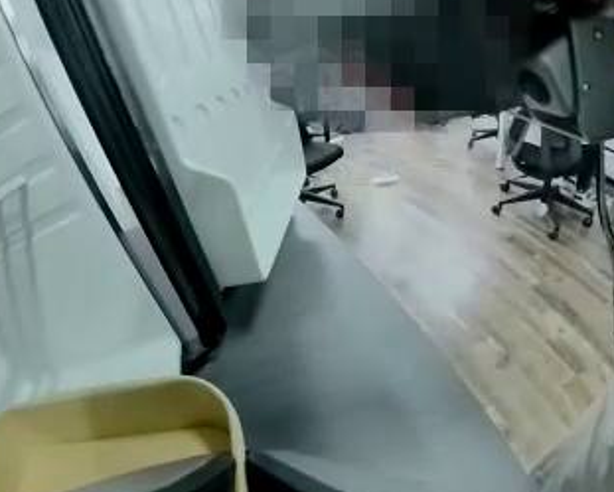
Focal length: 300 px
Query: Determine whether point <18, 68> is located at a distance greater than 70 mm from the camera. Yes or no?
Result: yes
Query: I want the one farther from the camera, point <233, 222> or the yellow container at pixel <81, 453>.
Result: point <233, 222>
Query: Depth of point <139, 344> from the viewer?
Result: about 275 mm
